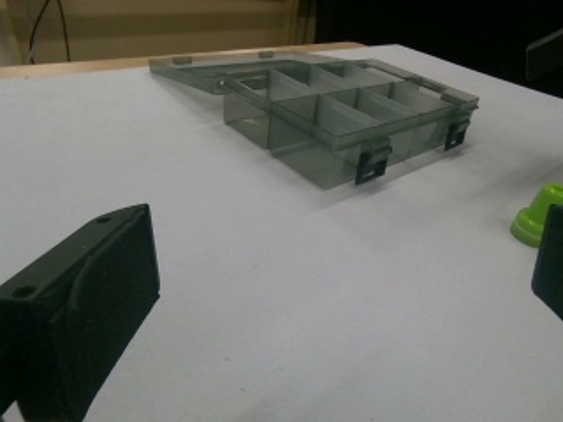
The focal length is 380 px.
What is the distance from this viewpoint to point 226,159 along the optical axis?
11.05 inches

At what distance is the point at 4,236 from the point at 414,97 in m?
0.31

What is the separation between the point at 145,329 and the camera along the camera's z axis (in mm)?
159

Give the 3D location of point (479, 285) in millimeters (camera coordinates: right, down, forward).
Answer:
(108, 41, 201)

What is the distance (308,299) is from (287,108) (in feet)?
0.51

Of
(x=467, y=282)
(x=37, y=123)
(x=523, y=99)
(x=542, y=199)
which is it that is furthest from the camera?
(x=523, y=99)

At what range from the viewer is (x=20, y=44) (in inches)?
52.03

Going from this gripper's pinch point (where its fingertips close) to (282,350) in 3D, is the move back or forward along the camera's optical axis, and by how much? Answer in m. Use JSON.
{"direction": "forward", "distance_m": 0.046}

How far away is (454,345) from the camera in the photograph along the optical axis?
0.17 metres

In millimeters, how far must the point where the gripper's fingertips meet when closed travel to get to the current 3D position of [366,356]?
78

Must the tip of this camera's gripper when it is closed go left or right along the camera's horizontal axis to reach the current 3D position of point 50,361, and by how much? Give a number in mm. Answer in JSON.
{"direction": "left", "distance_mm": 52}

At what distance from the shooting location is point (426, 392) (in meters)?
0.15

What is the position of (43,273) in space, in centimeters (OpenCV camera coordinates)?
(-3.8, 1.0, 6.4)

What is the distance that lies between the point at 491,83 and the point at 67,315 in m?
0.64

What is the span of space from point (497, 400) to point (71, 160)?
27.2 centimetres

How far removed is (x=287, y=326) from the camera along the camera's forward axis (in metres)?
0.17

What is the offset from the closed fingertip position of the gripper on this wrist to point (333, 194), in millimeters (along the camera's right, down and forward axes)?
(19, -13, 147)

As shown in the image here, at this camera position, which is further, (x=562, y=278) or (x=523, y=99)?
(x=523, y=99)

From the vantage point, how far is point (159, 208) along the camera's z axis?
226 mm

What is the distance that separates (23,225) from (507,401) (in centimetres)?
23.9

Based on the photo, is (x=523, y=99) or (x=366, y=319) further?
(x=523, y=99)

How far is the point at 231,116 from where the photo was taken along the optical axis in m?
0.32

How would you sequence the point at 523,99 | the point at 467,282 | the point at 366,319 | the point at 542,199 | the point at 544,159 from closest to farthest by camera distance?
the point at 366,319 < the point at 467,282 < the point at 542,199 < the point at 544,159 < the point at 523,99

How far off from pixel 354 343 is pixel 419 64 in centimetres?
55.5

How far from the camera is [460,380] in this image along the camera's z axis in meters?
0.15

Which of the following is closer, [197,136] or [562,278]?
[562,278]

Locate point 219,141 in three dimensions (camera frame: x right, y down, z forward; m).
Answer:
(-0.048, -0.055, 0.303)
